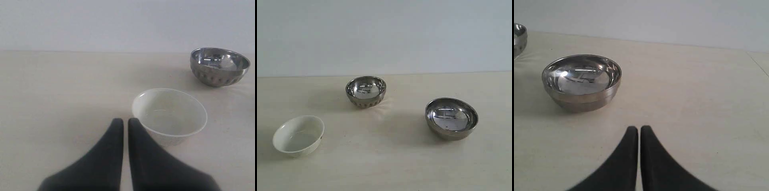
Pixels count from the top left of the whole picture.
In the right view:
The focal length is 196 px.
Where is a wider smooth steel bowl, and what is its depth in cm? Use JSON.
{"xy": [582, 81], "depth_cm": 42.7}
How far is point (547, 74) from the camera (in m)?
0.36
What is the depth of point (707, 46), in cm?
68.2
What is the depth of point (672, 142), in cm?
32.4
